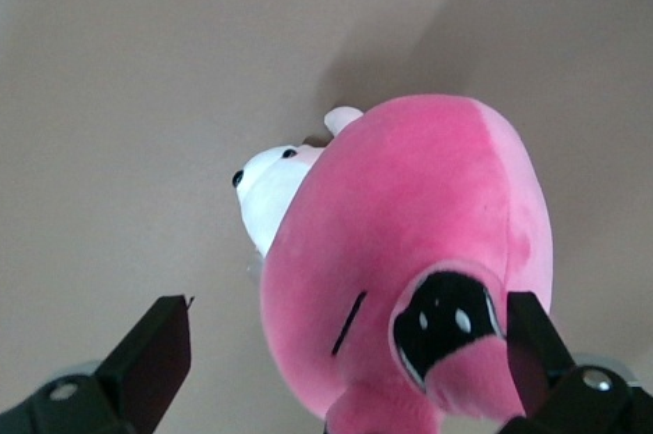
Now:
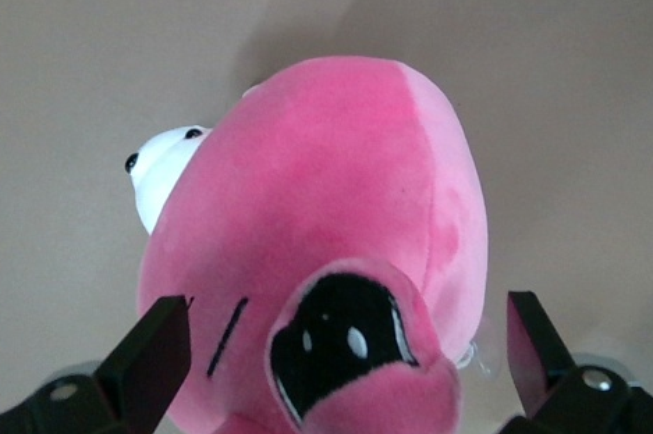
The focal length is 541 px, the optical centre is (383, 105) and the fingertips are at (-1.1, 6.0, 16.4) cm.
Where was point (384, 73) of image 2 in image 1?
[464, 110]
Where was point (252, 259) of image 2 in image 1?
[369, 261]
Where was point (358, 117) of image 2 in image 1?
[445, 148]
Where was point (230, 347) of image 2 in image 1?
[352, 330]
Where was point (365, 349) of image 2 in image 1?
[469, 325]
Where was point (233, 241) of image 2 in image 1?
[352, 247]
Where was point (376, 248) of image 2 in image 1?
[467, 253]
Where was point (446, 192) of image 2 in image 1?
[519, 209]
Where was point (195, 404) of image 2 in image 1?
[321, 377]
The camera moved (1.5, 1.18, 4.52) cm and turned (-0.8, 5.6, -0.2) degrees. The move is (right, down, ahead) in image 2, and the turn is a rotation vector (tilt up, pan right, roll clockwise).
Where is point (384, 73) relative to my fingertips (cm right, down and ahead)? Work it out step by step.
Same point in image 1: (464, 110)
Lens distortion: small
Without the rotation = (464, 110) rotated by (0.8, -5.6, 0.2) degrees = (411, 103)
Disparity in y = 103 - 73 = 30 px
Pixels from centre = 103 - 105 = -2 px
Depth = (focal length * move down - pixels from centre * move ahead) / disparity = (541 * 1.18 - (-2) * 4.52) / 30 = (638.38 - (-9.04)) / 30 = 647.42 / 30 = 21.6 cm
Right of the camera = (x - centre x) * depth / focal length = (384 - 383) * 21.6 / 541 = 0.0 cm
Down from the camera = (y - centre y) * depth / focal length = (73 - 105) * 21.6 / 541 = -1.3 cm
From the fingertips = (right, down, depth) - fingertips = (0.0, -1.3, 21.6) - (-1.1, 6.0, 16.4) = (1.1, -7.3, 5.2) cm
Would closing now pinch that exact spot? no
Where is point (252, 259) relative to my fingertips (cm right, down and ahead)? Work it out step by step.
Same point in image 1: (369, 261)
Lens distortion: small
Without the rotation = (369, 261) rotated by (0.8, -5.6, 0.2) degrees = (315, 254)
Disparity in x = 315 - 252 = 63 px
Pixels from centre = 315 - 383 = -68 px
Depth = (focal length * move right - pixels from centre * move ahead) / disparity = (541 * 1.5 - (-68) * 4.52) / 63 = (811.5 - (-307.36)) / 63 = 1118.86 / 63 = 17.8 cm
Right of the camera = (x - centre x) * depth / focal length = (252 - 383) * 17.8 / 541 = -4.3 cm
Down from the camera = (y - centre y) * depth / focal length = (259 - 105) * 17.8 / 541 = 5.1 cm
From the fingertips = (right, down, depth) - fingertips = (-4.3, 5.1, 17.8) - (-1.1, 6.0, 16.4) = (-3.2, -0.9, 1.4) cm
Would closing now pinch that exact spot? no
